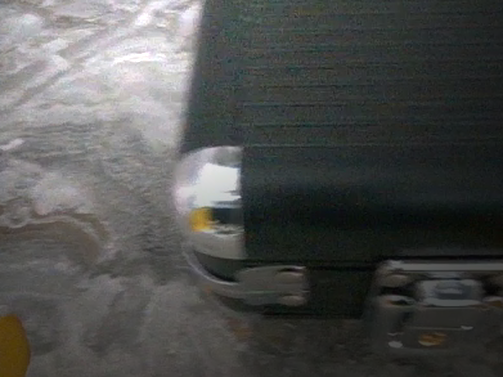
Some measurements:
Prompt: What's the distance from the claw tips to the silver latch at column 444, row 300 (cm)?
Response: ~3.3cm

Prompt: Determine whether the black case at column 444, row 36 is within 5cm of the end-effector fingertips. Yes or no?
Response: no

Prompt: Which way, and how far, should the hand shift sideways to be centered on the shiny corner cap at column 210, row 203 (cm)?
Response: left by 1.2cm

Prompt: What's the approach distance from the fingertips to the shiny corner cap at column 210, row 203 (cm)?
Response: ~0.9cm

